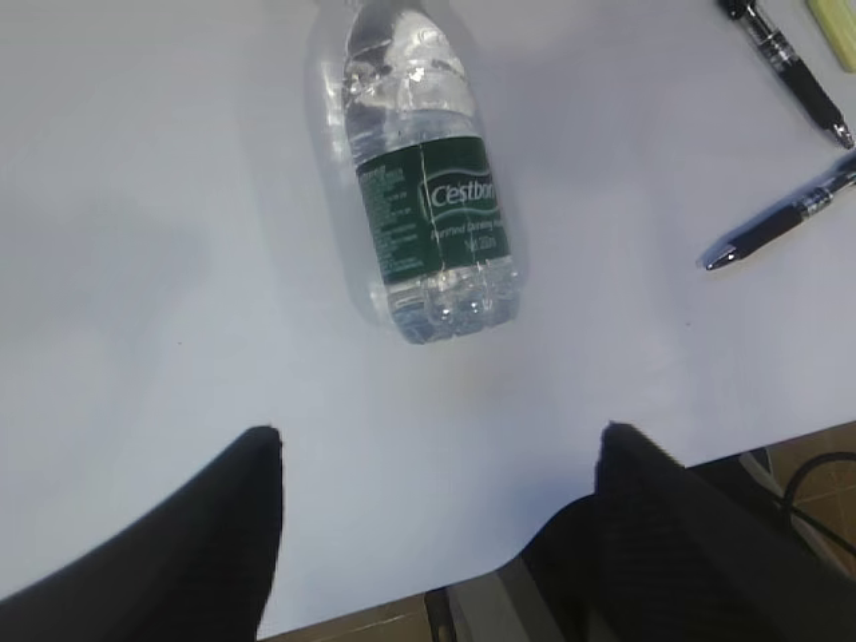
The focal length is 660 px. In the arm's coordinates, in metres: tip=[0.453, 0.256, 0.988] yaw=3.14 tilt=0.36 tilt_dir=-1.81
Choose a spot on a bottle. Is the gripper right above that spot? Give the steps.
Bottle: pixel (408, 103)
Spot straight below the gripper: (397, 353)
Gap right in the picture ≈ 0.002 m
Gap up in the picture ≈ 0.110 m
Picture right, in the arm's axes = (cos(yaw), sin(yaw)) = (cos(3.14), sin(3.14)) = (-1.000, 0.002)
Picture up, in the arm's axes = (-sin(yaw), cos(yaw)) = (-0.002, -1.000)
Move = gap right * picture right + gap up * picture up = 0.002 * (-1.000, 0.002) + 0.110 * (-0.002, -1.000) = (-0.002, -0.110) m
New position = tip + move = (0.453, 0.256) + (-0.002, -0.110) = (0.451, 0.146) m
Length of the move = sqrt((-0.002)^2 + (-0.110)^2) = 0.110 m
Lined up (within 0.02 m)? 0.110 >= 0.02, so no
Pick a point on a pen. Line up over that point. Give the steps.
Pen: pixel (833, 119)
Spot straight below the gripper: (397, 353)
Gap right in the picture ≈ 0.223 m
Gap up in the picture ≈ 0.121 m
Picture right, in the arm's axes = (cos(yaw), sin(yaw)) = (cos(3.14), sin(3.14)) = (-1.000, 0.002)
Picture up, in the arm's axes = (-sin(yaw), cos(yaw)) = (-0.002, -1.000)
Move = gap right * picture right + gap up * picture up = 0.223 * (-1.000, 0.002) + 0.121 * (-0.002, -1.000) = (-0.223, -0.121) m
New position = tip + move = (0.453, 0.256) + (-0.223, -0.121) = (0.230, 0.135) m
Length of the move = sqrt((-0.223)^2 + (-0.121)^2) = 0.254 m
Lined up to begin with (within 0.02 m)? 0.254 >= 0.02, so no
